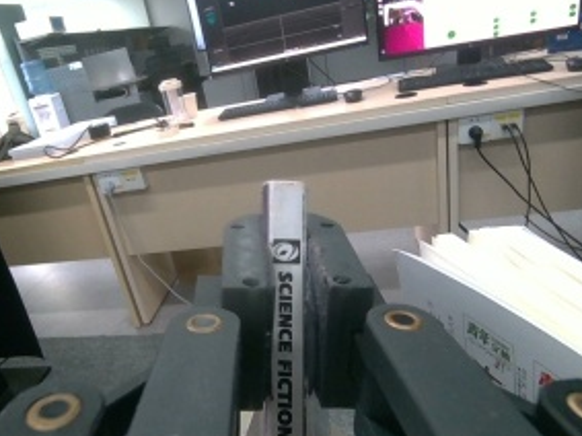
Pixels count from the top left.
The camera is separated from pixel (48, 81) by 4.02 m.
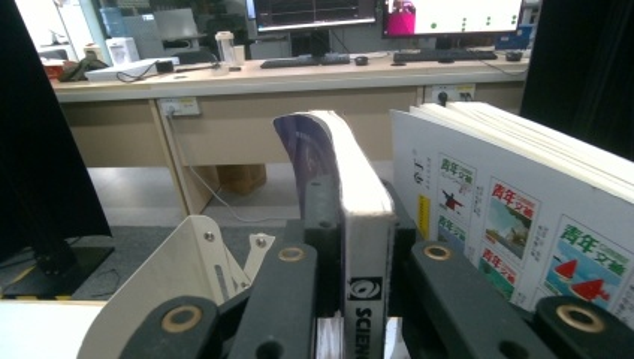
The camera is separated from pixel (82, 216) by 1.39 m.
